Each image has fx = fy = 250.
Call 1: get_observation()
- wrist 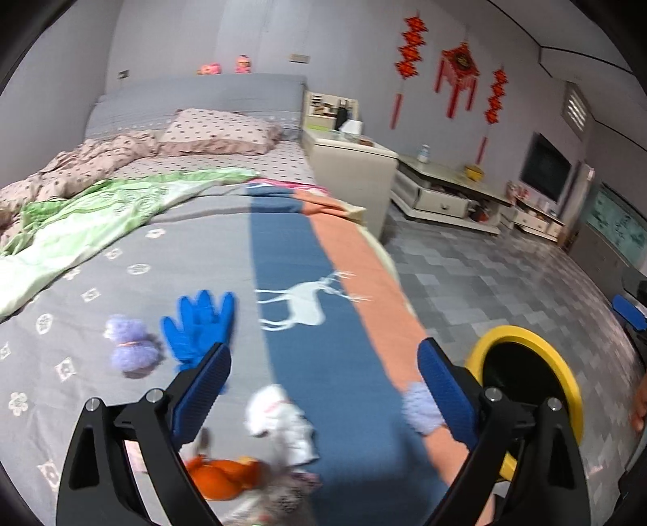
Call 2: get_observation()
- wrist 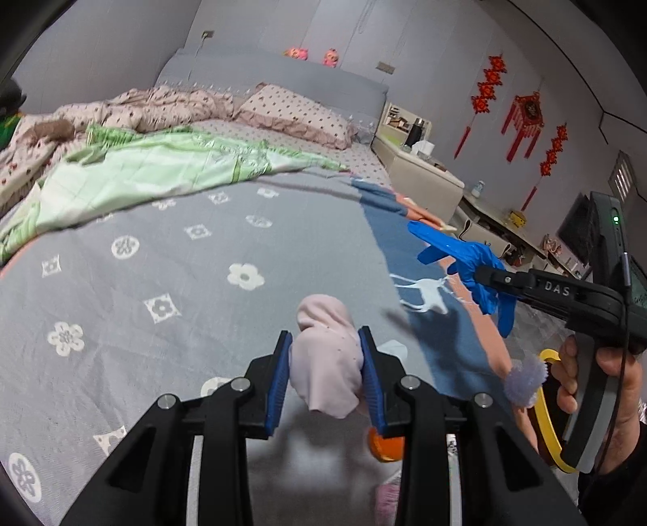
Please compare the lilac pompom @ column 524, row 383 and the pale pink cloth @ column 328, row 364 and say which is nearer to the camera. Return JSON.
{"value": "pale pink cloth"}
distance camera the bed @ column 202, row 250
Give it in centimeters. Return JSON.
{"value_cm": 31.5}
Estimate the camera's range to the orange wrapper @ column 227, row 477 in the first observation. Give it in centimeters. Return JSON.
{"value_cm": 13.5}
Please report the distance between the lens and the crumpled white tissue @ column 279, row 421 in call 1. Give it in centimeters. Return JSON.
{"value_cm": 18.2}
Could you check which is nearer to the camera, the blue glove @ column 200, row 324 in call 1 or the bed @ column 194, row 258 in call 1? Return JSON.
{"value": "blue glove"}
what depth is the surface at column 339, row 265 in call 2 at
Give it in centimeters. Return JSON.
{"value_cm": 38.2}
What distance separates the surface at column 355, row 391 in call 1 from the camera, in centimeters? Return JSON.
{"value_cm": 24.9}
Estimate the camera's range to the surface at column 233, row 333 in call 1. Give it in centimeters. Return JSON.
{"value_cm": 29.6}
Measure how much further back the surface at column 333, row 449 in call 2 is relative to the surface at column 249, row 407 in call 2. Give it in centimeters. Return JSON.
{"value_cm": 10.3}
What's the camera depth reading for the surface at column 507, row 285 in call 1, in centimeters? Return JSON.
{"value_cm": 151.3}
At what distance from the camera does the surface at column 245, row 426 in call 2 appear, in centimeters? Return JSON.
{"value_cm": 6.1}
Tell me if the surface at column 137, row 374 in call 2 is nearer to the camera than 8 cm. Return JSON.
{"value": false}
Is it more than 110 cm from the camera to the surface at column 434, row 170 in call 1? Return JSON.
{"value": true}
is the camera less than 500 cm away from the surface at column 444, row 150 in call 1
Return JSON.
{"value": true}
